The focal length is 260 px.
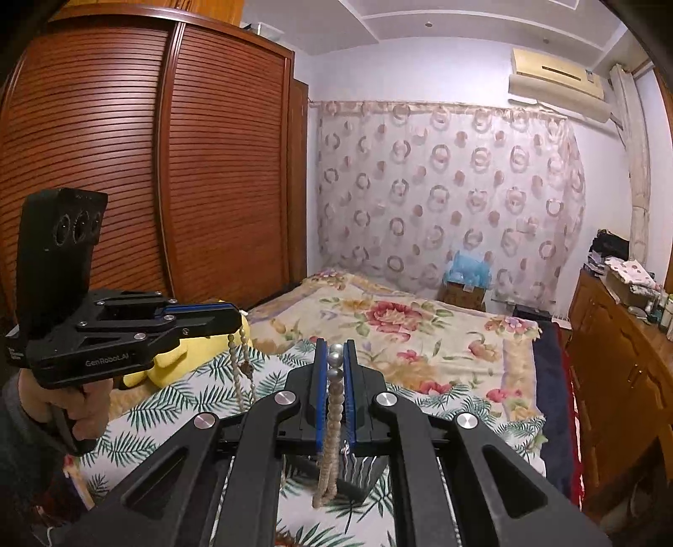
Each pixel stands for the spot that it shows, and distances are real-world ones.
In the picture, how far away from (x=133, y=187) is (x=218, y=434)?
981 mm

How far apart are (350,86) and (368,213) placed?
3.975 feet

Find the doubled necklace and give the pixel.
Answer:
(332,421)

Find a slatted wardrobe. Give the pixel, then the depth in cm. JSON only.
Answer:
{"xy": [168, 168], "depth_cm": 73.4}

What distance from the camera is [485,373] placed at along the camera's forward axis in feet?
2.735

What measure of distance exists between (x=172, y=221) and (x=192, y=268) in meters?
0.217

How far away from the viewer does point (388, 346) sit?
1033mm

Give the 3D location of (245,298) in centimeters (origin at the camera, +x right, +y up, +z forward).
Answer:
(-45.8, -7.6, 126.6)

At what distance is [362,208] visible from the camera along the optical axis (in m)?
2.172

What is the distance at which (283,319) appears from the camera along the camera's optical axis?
3.687ft

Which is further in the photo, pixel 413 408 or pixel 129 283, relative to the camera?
pixel 129 283

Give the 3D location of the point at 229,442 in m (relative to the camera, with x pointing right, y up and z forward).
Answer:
(-0.032, -0.047, 0.062)

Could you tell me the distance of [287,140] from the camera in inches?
48.55

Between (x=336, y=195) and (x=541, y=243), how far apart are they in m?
1.800

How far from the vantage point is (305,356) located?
935mm

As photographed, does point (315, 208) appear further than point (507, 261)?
Yes

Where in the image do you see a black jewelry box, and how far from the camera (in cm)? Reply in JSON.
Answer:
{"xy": [358, 471], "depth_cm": 26.6}

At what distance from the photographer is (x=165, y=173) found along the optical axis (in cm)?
73.0

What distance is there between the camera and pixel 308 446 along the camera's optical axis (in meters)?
0.066

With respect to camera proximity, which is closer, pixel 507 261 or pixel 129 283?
pixel 129 283
